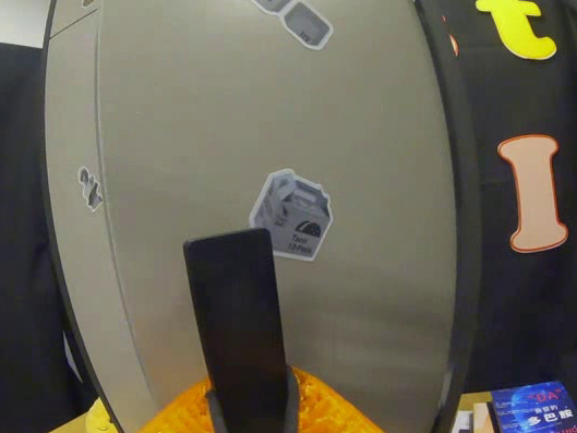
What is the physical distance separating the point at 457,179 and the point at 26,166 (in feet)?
4.398

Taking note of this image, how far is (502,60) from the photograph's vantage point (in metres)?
0.683

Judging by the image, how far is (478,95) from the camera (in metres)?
0.721

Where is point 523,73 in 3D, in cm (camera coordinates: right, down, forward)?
(59.4, -40.5, 66.7)

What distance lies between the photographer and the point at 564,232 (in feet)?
2.193

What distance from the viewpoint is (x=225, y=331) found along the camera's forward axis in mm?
106

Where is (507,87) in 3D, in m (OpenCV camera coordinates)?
(0.545, -0.358, 0.689)

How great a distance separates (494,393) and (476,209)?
58.0 cm

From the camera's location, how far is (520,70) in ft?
2.191

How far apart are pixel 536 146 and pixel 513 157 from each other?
75 millimetres

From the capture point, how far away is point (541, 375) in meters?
0.703

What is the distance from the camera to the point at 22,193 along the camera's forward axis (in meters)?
1.002

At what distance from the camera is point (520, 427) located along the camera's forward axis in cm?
40.6

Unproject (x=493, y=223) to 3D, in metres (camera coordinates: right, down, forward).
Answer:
(0.489, 0.014, 0.737)

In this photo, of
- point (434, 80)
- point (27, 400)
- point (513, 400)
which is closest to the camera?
point (434, 80)

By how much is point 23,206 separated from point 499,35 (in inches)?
63.47

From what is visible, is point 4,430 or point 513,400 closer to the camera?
point 513,400

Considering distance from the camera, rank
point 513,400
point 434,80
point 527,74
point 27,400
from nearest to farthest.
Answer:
1. point 434,80
2. point 513,400
3. point 527,74
4. point 27,400

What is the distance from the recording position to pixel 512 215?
0.719 metres

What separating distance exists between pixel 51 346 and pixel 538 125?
173.3cm

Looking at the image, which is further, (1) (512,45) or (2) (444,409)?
(1) (512,45)

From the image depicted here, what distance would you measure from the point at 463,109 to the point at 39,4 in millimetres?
2214

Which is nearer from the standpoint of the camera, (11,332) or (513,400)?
(513,400)
